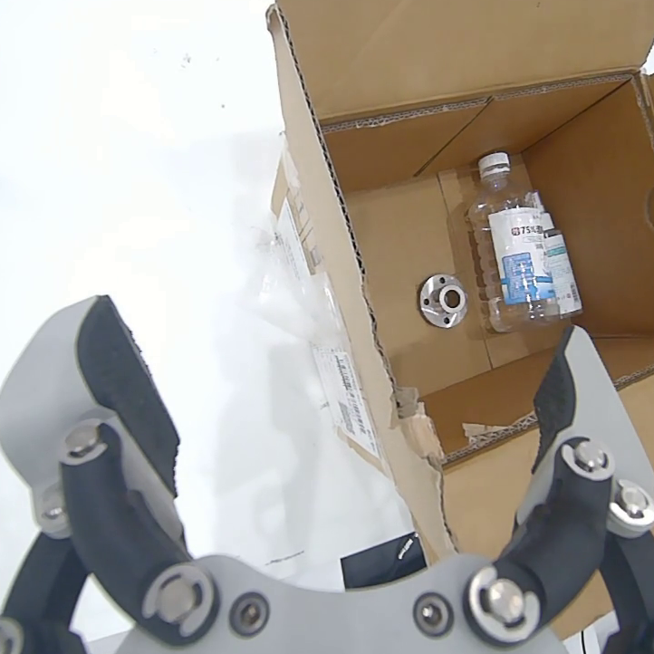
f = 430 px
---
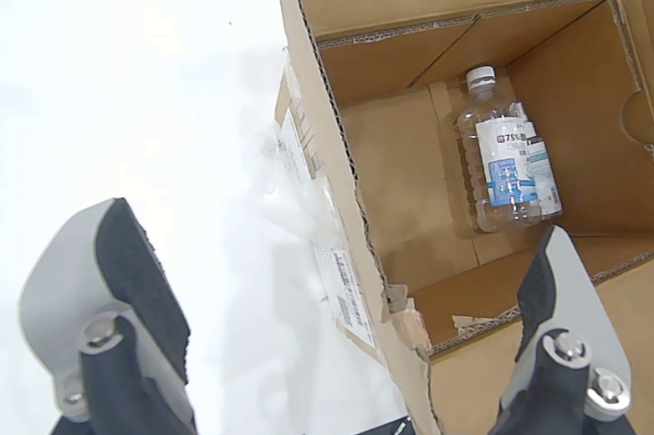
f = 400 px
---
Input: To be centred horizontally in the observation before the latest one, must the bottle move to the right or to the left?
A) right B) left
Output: B)
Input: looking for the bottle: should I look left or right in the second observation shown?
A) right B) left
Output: A)
